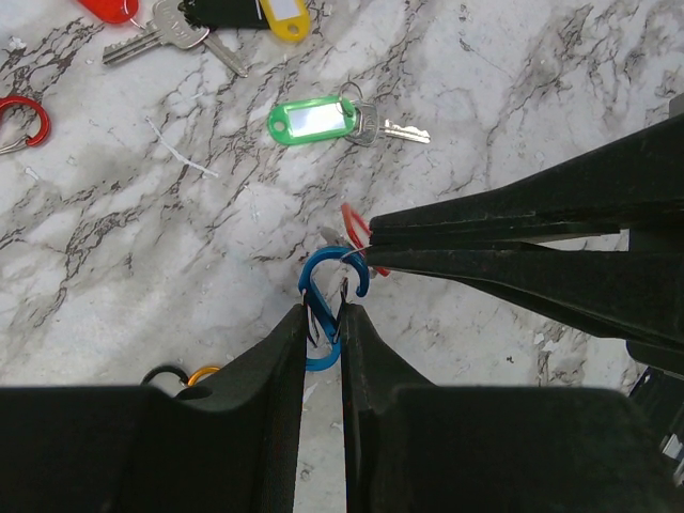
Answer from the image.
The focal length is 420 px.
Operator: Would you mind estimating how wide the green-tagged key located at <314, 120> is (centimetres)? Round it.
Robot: 2cm
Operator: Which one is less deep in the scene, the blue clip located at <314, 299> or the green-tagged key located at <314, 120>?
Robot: the blue clip
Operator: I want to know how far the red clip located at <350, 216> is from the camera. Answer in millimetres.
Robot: 230mm
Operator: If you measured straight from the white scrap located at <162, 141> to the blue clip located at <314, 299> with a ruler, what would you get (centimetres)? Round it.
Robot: 13cm
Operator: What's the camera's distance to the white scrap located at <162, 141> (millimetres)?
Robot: 205mm
